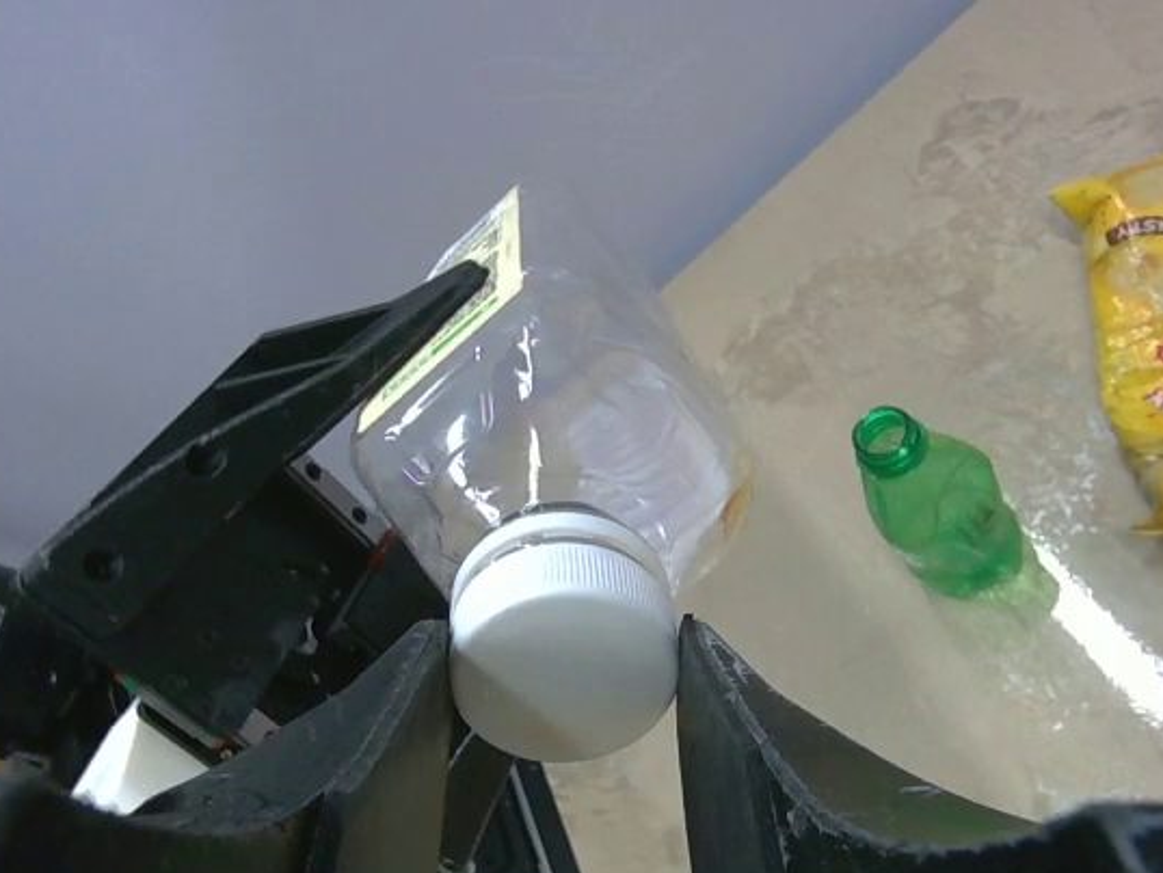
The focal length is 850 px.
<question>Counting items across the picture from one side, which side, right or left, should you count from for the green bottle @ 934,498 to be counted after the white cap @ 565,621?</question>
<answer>left</answer>
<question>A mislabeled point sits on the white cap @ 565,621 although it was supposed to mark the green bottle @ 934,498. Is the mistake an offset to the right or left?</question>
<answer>left</answer>
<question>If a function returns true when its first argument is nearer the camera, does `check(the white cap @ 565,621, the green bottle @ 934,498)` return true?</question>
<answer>yes</answer>
